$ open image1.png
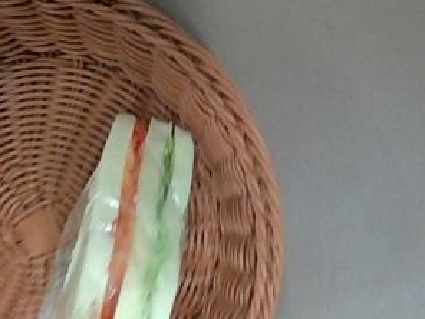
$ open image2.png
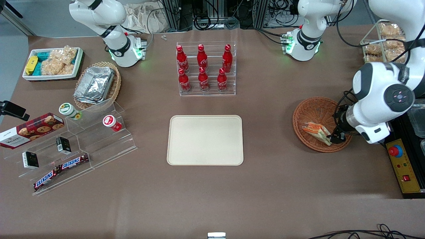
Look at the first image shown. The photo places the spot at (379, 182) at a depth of 33.7 cm.
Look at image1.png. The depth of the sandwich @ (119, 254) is 28.0 cm.
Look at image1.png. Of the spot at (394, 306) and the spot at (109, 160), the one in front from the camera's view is the spot at (109, 160).
